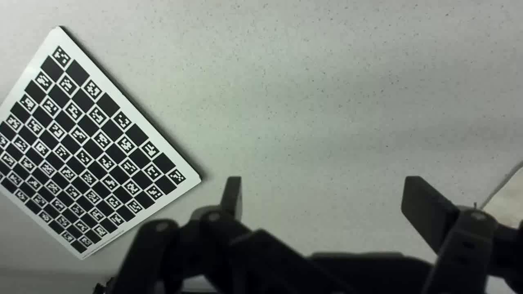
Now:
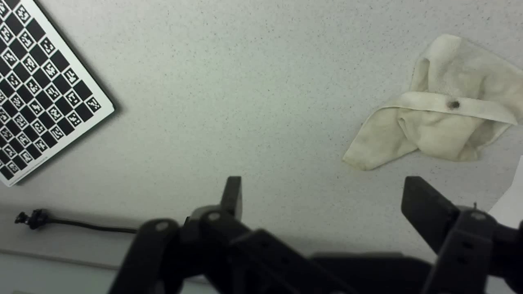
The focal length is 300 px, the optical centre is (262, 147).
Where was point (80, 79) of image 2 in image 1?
[161, 152]
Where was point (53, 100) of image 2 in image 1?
[129, 175]
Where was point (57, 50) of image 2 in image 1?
[133, 123]
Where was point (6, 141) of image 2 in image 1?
[78, 217]
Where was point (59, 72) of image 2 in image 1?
[136, 147]
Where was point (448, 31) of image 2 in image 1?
out of view
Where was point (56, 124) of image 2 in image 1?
[134, 198]
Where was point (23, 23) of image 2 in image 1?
[94, 99]
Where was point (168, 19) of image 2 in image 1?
[264, 80]
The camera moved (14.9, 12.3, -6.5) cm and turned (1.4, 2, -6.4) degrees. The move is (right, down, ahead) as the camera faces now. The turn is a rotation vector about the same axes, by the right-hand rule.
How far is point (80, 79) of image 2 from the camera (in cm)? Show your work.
Same point in image 1: (161, 152)
Lens distortion: small
With the camera's turn undone = (161, 152) rotated by (-1.4, -2, 6.4) degrees = (149, 147)
Parallax in x = 149 − 80 = 69 px
Pixels from centre = 149 − 262 = -113 px
Depth = (focal length × move right − pixels from centre × move ahead) ÷ parallax = (300 × 14.9 − (-113) × (-6.5)) ÷ 69 = (4470 − 734.5) ÷ 69 = 3735.5 ÷ 69 = 54.1 cm
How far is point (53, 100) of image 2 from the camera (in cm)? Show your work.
Same point in image 1: (129, 175)
Lens distortion: small
With the camera's turn undone = (129, 175) rotated by (-1.4, -2, 6.4) degrees = (113, 167)
Parallax in y = 167 − 100 = 67 px
Pixels from centre = 167 − 147 = 20 px
Depth = (focal length × move down − pixels from centre × move ahead) ÷ parallax = (300 × 12.3 − 20 × (-6.5)) ÷ 67 = (3690 − (-130)) ÷ 67 = 3820 ÷ 67 = 57.0 cm
